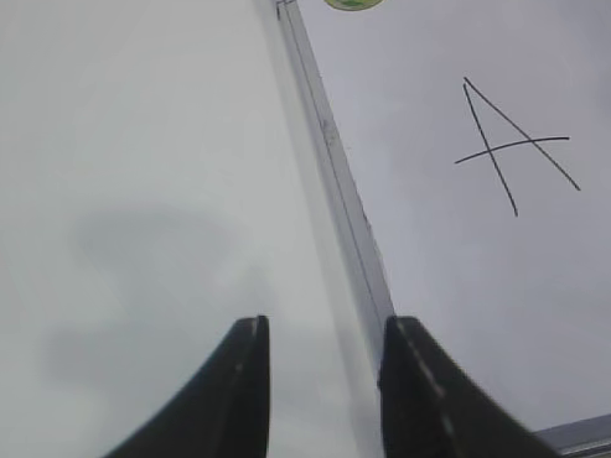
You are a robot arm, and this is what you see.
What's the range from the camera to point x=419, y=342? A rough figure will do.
10 centimeters

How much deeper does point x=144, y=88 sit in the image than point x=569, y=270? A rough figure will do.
14 centimeters

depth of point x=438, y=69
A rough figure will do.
52 centimeters

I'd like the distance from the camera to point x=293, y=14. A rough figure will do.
58 centimeters

